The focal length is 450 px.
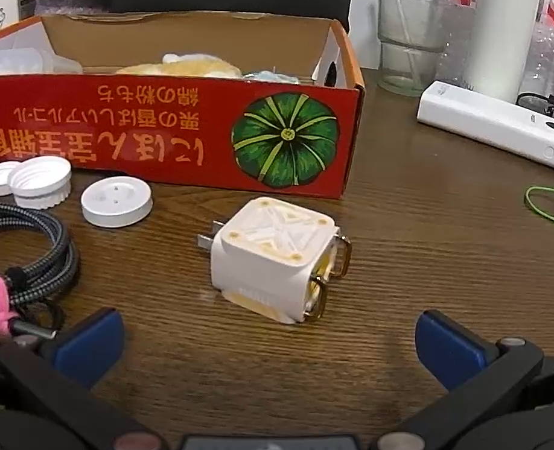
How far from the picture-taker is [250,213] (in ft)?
0.63

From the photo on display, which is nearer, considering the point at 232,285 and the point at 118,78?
the point at 232,285

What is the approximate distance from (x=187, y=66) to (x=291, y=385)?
0.21 meters

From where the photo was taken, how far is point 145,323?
181 millimetres

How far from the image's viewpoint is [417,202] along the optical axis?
0.905ft

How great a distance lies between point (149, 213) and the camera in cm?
24.4

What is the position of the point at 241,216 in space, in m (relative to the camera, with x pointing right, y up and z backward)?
(-0.015, 0.003, -0.191)

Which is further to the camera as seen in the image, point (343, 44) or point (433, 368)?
point (343, 44)

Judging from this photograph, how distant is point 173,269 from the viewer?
8.28 inches

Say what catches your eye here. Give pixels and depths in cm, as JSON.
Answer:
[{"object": "power bank", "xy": [493, 129], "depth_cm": 35.2}, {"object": "white cube charger", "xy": [276, 268], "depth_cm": 17.1}, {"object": "white flask", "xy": [509, 0], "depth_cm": 34.9}, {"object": "red box", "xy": [126, 146], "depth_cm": 25.1}]

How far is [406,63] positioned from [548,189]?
20.3 cm

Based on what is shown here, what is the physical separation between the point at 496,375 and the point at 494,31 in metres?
0.41

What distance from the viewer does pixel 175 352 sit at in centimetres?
17.1

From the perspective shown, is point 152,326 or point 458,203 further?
point 458,203

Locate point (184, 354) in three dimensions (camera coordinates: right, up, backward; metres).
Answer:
(-0.036, -0.051, -0.170)

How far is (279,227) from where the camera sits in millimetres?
186

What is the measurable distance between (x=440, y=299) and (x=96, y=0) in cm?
48.0

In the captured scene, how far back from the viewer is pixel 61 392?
0.221 feet
